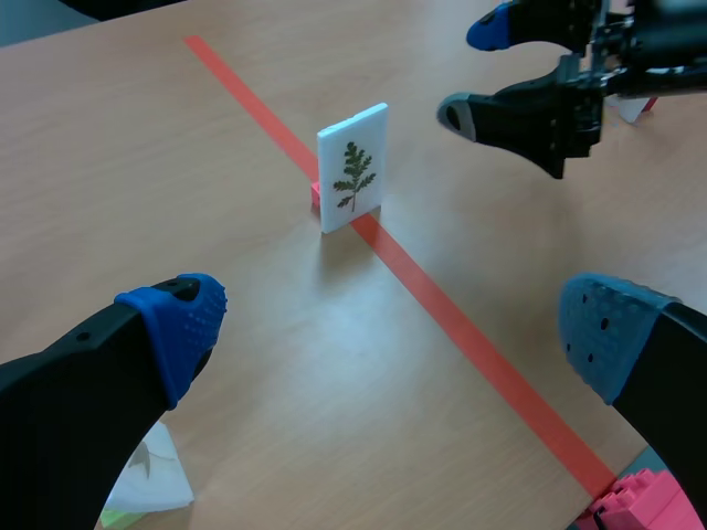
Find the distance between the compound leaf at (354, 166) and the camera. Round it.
Its depth is about 0.30 m.
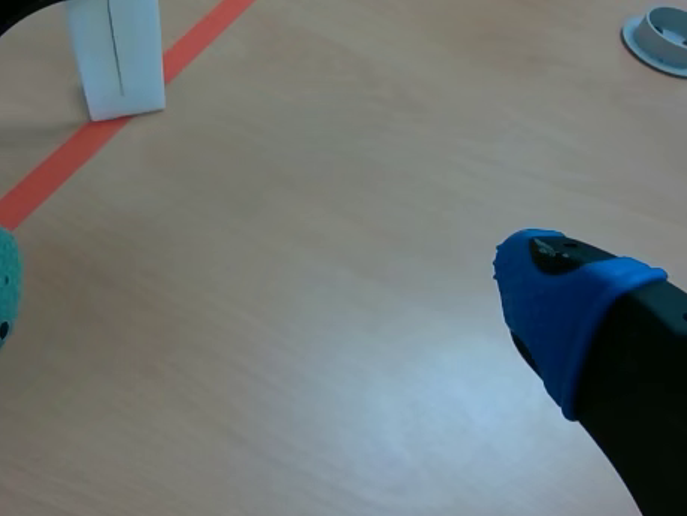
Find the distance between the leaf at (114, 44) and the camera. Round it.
Its depth is about 0.31 m.
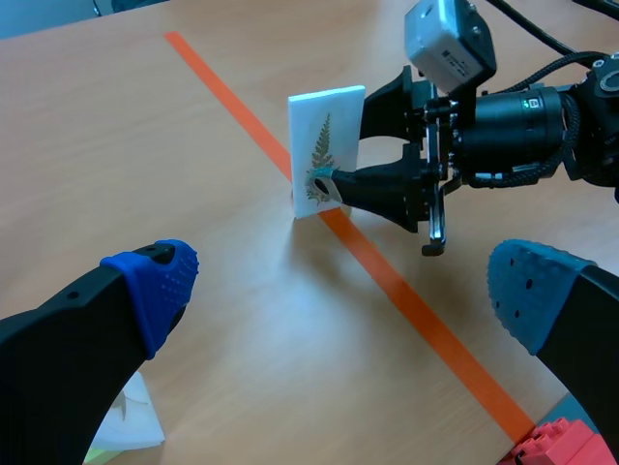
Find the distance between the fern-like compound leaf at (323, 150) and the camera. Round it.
Its depth is about 0.27 m.
